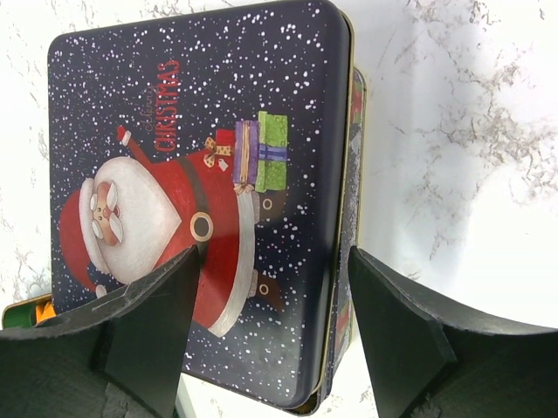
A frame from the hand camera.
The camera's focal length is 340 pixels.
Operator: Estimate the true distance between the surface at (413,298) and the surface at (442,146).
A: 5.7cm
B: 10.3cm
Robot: B: 10.3cm
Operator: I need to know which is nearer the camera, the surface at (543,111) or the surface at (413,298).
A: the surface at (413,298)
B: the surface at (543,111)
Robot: A: the surface at (413,298)
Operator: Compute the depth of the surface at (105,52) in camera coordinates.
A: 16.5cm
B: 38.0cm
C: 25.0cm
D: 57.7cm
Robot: A: 16.5cm
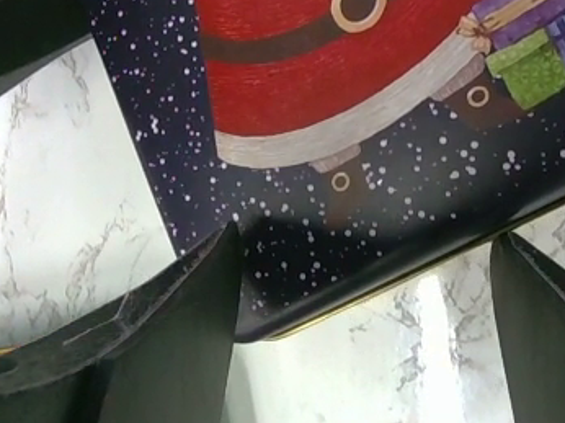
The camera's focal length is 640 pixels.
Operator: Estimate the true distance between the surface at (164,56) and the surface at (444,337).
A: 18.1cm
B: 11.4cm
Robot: B: 11.4cm
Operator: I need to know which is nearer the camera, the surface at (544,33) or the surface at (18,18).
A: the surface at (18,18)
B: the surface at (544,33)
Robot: B: the surface at (544,33)
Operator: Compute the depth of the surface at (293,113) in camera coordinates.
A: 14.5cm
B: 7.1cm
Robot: A: 14.5cm
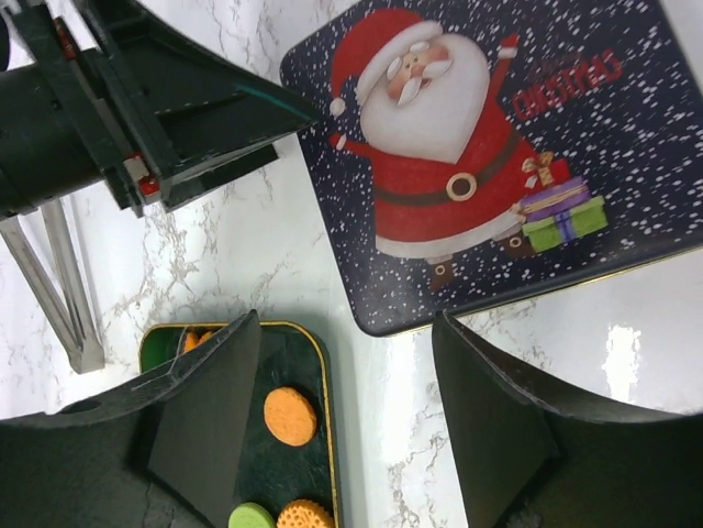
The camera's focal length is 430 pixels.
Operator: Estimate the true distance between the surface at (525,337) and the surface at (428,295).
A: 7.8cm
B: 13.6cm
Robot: A: 7.8cm
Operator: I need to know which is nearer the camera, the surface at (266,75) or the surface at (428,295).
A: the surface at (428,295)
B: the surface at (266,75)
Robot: A: the surface at (428,295)
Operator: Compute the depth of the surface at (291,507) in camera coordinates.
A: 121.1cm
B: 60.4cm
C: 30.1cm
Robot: C: 30.1cm
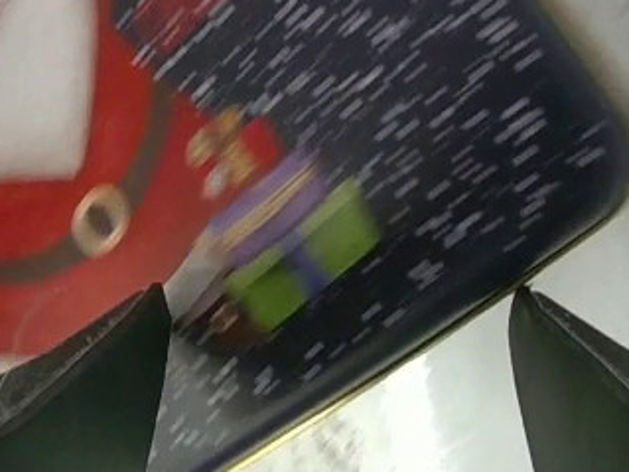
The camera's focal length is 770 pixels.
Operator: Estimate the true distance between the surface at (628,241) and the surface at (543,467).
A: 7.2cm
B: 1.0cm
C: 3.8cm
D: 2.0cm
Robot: A: 7.2cm
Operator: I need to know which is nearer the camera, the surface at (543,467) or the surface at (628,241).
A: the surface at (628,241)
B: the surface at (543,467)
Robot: B: the surface at (543,467)
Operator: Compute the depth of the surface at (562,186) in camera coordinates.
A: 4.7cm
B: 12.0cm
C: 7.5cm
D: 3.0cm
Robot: B: 12.0cm
